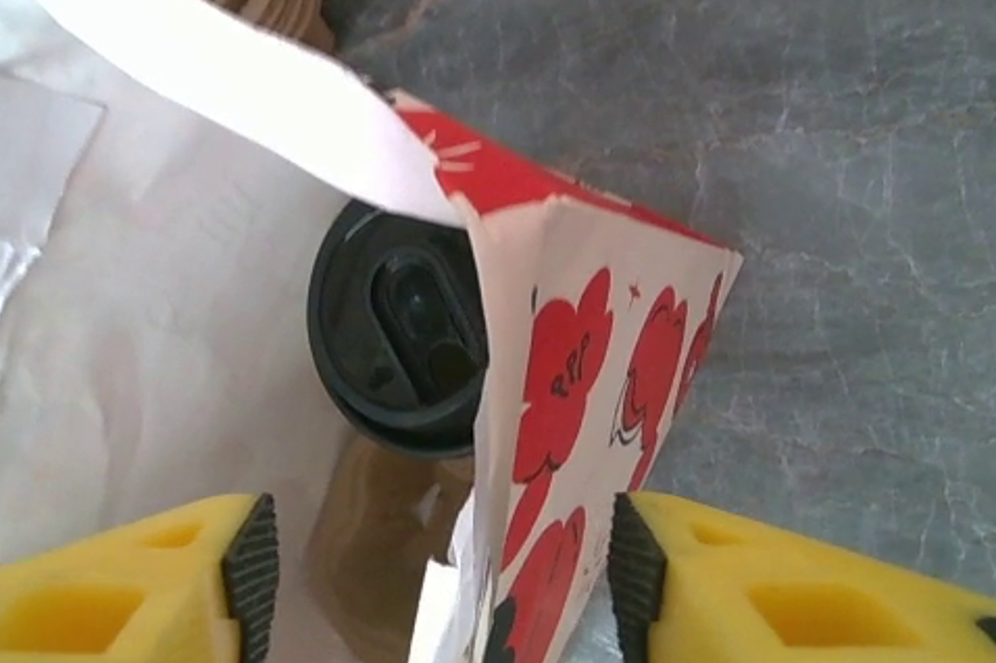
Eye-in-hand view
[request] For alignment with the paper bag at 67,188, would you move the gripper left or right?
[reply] Left.
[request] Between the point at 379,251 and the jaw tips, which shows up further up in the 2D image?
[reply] The point at 379,251.
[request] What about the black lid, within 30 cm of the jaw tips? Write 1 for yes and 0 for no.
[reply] 1
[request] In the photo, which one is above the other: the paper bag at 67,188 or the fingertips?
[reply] The paper bag at 67,188.
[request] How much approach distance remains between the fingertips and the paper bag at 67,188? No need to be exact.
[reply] 11 cm.
